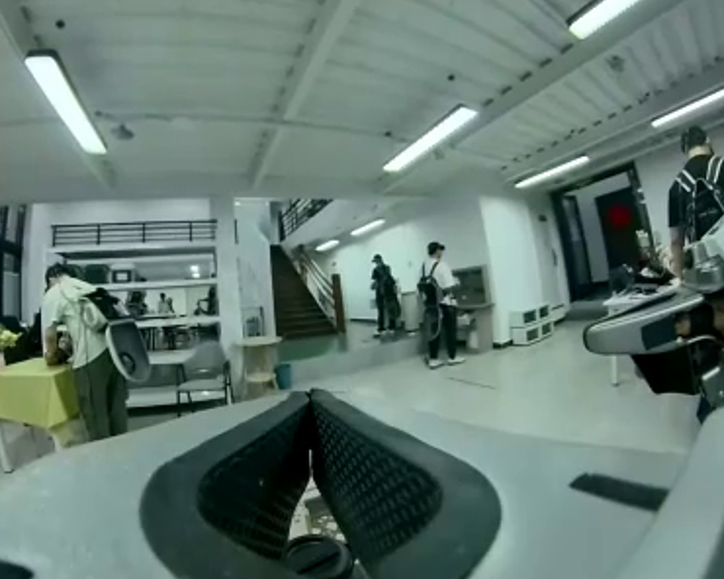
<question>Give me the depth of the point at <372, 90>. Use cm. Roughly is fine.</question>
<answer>It's roughly 227 cm from the lens.</answer>
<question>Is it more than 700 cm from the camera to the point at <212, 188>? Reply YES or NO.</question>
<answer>NO</answer>
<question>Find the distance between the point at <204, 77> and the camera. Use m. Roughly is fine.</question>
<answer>It's 1.64 m away.</answer>
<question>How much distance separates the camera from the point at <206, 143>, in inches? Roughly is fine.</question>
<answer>It's roughly 101 in from the lens.</answer>
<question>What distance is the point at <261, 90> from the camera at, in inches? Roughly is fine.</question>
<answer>It's roughly 78 in from the lens.</answer>
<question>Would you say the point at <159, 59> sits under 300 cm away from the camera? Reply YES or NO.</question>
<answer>YES</answer>
